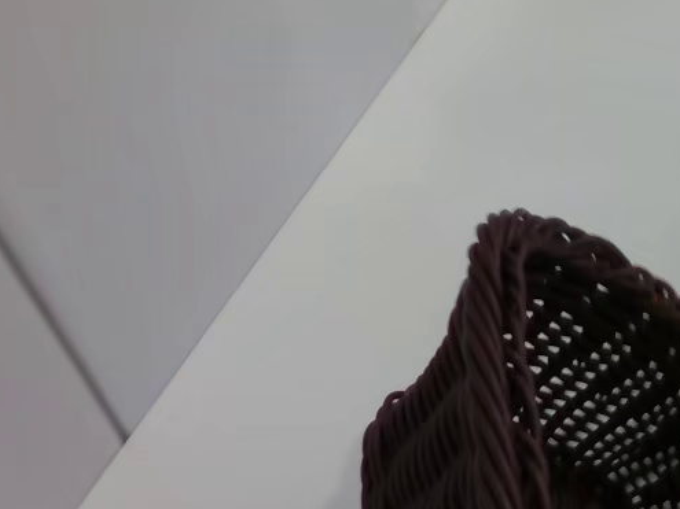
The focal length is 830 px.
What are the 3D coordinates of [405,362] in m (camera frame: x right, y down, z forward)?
(0.040, 0.067, 0.514)

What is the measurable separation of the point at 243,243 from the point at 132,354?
0.107m

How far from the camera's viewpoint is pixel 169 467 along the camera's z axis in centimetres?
50.4

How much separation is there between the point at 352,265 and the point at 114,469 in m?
0.201

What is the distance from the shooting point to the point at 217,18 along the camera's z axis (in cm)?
45.3

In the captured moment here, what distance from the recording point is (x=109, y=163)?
419 millimetres

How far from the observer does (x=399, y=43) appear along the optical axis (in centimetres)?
64.7

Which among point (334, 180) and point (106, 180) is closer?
point (106, 180)

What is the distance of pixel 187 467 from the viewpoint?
502 mm

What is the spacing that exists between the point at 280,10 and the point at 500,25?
0.873 ft

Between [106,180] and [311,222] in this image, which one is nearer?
[106,180]

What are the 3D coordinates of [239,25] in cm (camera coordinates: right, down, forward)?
(-5.6, -12.8, 47.1)

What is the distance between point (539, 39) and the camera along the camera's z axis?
0.682 meters

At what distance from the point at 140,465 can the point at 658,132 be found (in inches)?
16.34

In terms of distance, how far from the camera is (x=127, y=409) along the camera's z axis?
501 mm

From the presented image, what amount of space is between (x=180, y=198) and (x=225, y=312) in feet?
0.353

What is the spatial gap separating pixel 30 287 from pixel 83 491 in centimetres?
15.8

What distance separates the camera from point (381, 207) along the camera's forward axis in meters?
0.596

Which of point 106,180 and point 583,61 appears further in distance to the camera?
point 583,61

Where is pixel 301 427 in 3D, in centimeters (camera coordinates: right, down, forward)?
(-2.3, 10.4, 50.0)

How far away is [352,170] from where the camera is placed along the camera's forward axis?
24.35 inches
